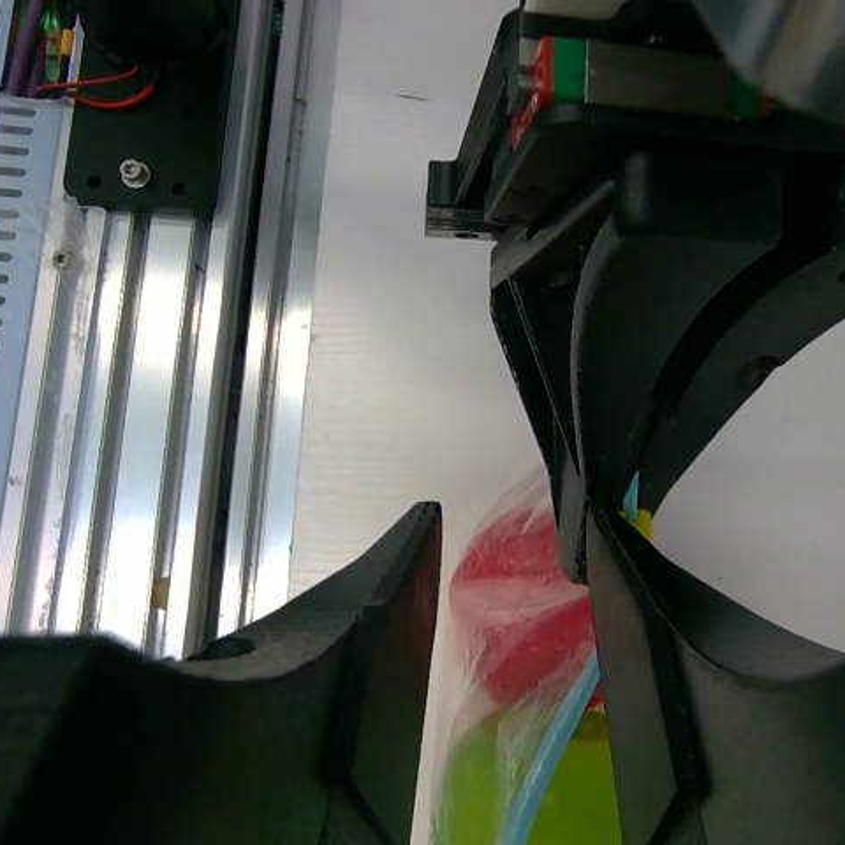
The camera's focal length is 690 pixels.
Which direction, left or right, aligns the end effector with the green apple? right
